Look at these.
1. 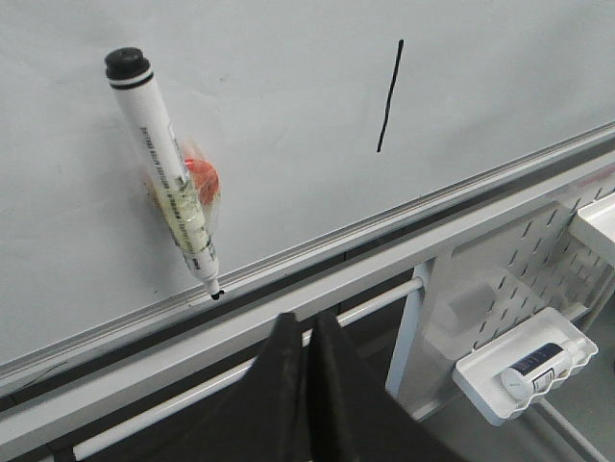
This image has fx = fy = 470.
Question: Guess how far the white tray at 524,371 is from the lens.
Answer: Somewhere near 594 millimetres.

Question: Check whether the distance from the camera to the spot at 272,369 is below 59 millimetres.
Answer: no

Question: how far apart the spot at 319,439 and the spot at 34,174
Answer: Roughly 141 millimetres in a straight line.

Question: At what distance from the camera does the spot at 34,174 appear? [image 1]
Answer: Maybe 171 millimetres.

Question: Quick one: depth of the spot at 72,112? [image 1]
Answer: Roughly 167 millimetres.

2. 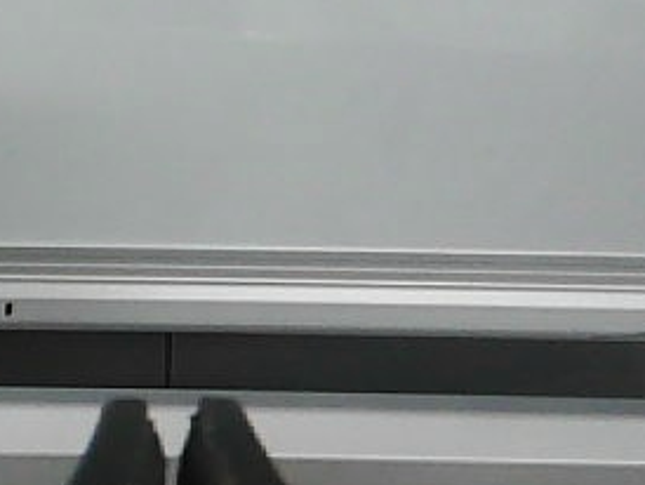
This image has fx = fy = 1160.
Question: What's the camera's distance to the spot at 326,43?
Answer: 185 millimetres or so.

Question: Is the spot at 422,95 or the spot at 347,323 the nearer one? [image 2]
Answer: The spot at 422,95 is in front.

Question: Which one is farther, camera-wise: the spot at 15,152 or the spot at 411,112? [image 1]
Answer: the spot at 411,112

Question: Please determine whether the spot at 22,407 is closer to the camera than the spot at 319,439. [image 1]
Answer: no

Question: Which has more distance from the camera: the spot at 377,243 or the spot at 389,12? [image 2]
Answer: It would be the spot at 377,243.

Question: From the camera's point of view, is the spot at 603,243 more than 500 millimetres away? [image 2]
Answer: no

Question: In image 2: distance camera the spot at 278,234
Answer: Around 208 millimetres.

